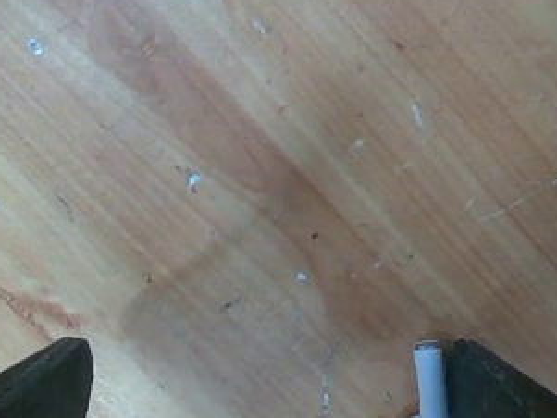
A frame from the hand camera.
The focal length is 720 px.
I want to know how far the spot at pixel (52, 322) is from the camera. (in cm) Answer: About 16.6 centimetres.
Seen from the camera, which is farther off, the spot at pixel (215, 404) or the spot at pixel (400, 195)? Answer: The spot at pixel (215, 404).
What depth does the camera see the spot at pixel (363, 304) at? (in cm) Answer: About 14.8 centimetres.
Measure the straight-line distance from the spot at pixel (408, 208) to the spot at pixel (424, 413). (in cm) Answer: About 4.6 centimetres.
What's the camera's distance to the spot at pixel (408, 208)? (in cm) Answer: About 13.9 centimetres.
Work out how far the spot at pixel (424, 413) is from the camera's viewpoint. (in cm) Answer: About 15.1 centimetres.
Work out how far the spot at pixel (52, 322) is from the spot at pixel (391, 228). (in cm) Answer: About 8.1 centimetres.
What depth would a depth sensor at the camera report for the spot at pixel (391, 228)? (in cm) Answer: About 14.1 centimetres.
